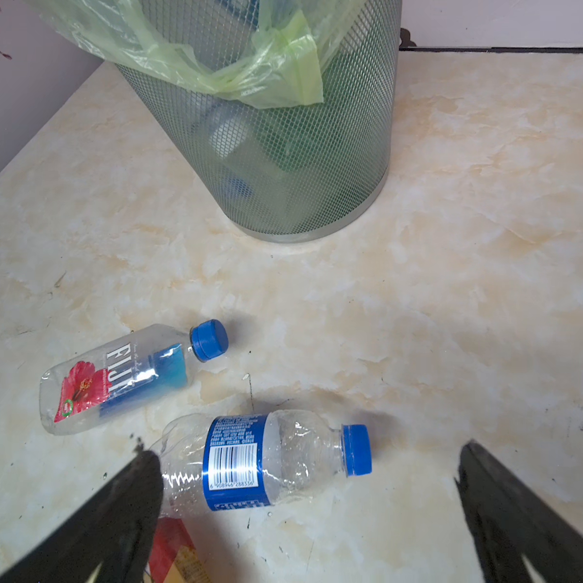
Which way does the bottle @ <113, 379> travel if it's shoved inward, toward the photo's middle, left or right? right
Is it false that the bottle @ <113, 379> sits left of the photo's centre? no
